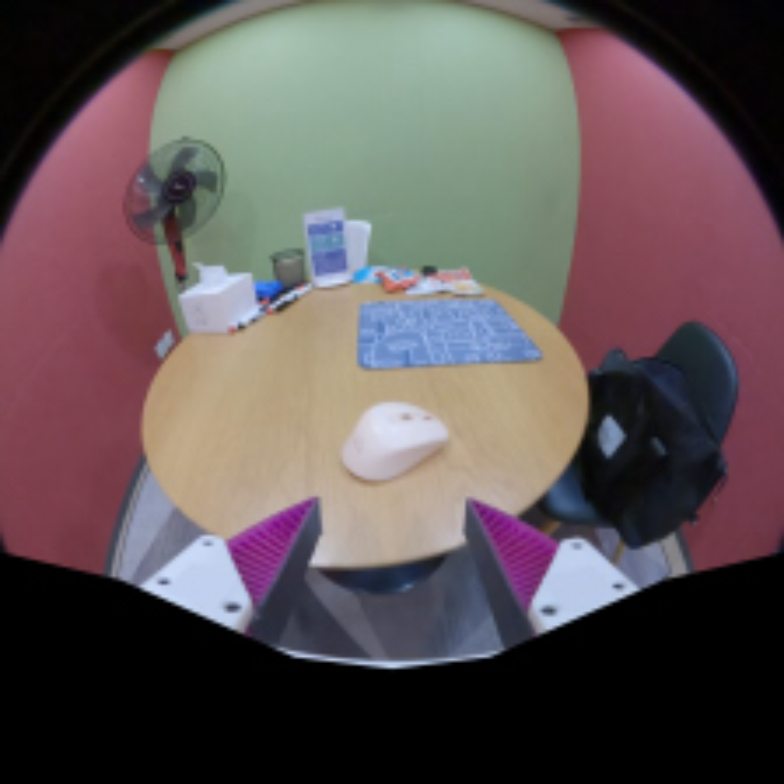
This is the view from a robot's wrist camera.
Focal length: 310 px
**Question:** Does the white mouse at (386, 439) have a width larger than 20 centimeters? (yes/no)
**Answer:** no

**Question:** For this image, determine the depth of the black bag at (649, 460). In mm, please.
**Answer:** 387

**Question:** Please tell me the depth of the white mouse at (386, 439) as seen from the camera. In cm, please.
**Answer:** 28.5

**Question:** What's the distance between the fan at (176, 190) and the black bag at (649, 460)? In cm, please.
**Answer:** 150.4

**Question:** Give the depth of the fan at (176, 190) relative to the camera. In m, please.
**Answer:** 0.675

